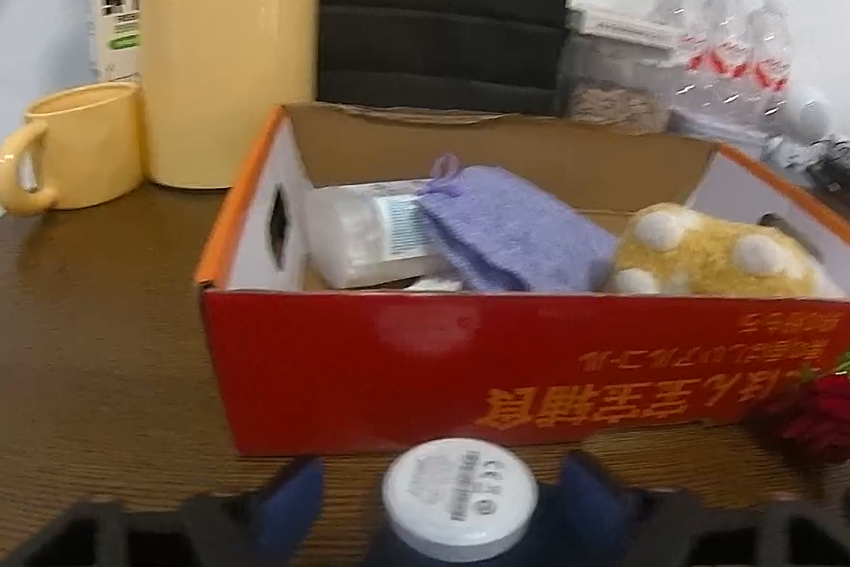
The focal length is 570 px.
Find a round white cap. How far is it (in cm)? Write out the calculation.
Pixel: (458, 497)
Edges: (382, 501), (538, 501)
Span in the image = 538 - 382 = 156 px
Real span ~ 4.1 cm
Distance = focal length * real span / span in the image = 570 * 4.1 / 156 = 15.0 cm
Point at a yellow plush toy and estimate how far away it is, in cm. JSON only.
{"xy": [711, 259], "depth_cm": 22.6}
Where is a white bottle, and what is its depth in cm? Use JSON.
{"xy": [356, 236], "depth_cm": 25.5}
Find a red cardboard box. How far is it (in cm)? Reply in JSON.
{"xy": [522, 350], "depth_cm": 17.4}
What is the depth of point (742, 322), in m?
0.183
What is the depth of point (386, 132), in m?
0.348
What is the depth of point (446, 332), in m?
0.165
